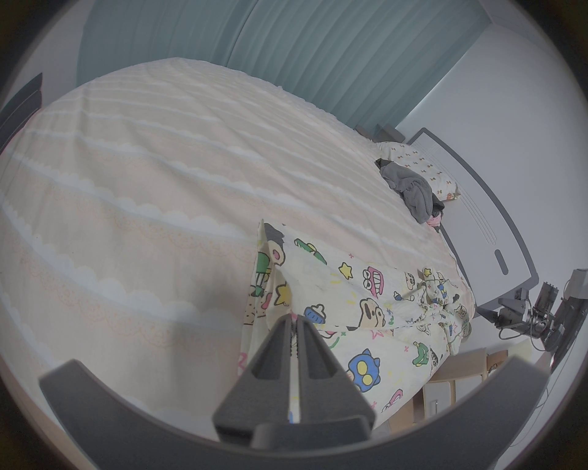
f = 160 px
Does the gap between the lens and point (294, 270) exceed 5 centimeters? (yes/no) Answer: Yes.
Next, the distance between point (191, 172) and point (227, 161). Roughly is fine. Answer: Approx. 6 centimeters.
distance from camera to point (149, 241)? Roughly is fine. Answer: Approx. 10 centimeters.
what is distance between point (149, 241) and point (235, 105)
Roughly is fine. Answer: Approx. 41 centimeters.
